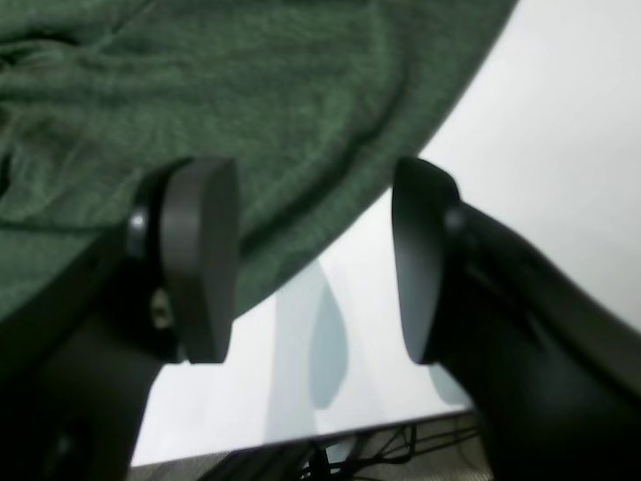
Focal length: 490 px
1. I want to know how far pixel [174, 51] is from the camera.
about 189 millimeters
2. I want to know how far pixel [365, 146] is from the camera.
about 168 millimeters
3. I want to know how far pixel [379, 43] is from the camera.
about 171 millimeters
4. I want to know how far pixel [303, 228] is from the camera.
about 171 millimeters
5. I want to know how far pixel [457, 2] is from the camera.
about 166 millimeters
6. I want to know how far pixel [326, 427] is from the camera.
about 162 millimeters
7. Estimate the true distance between pixel [326, 427] and pixel [174, 51].
about 149 millimeters
